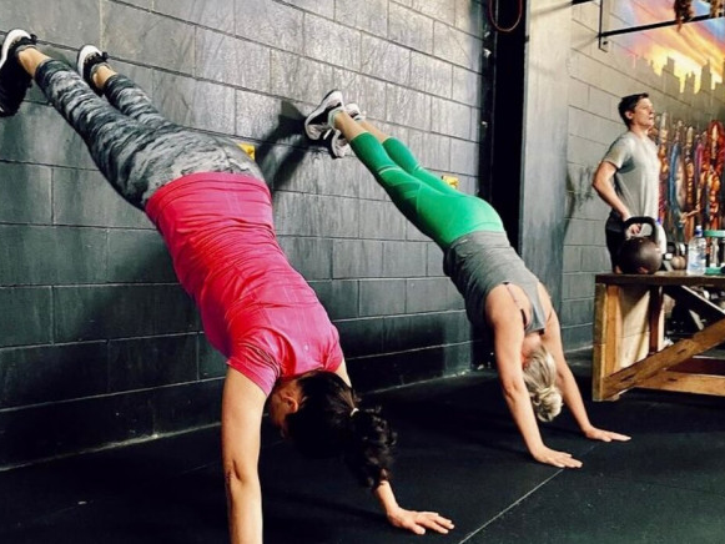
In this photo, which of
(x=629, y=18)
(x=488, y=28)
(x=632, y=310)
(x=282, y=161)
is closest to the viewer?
(x=282, y=161)

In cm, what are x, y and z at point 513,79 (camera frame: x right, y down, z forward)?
(95, -122, 439)

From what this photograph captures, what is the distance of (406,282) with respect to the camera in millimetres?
3927

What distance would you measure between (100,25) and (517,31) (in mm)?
2771

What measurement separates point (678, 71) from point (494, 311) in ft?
17.6

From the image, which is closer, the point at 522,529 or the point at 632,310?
the point at 522,529

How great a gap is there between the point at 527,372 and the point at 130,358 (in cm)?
151

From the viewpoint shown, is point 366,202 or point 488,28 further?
point 488,28

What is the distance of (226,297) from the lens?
191 cm

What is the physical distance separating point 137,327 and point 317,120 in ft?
4.08

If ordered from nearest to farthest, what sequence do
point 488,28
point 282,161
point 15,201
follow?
point 15,201, point 282,161, point 488,28

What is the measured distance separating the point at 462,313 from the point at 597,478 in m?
2.05

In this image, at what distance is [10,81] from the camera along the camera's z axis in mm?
2257

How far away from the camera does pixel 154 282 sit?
9.00 ft

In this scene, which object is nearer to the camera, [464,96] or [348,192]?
[348,192]

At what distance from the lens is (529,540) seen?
1857 mm

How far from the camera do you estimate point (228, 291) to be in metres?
1.91

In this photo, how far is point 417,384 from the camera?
3968 millimetres

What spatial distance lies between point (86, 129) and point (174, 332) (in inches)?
37.3

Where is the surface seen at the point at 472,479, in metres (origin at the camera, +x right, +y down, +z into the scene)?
(0.38, 0.71, 2.38)

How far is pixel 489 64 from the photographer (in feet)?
14.6

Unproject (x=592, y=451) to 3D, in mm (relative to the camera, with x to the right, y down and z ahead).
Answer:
(896, 699, 2717)

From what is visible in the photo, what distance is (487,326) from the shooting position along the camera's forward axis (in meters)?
2.66
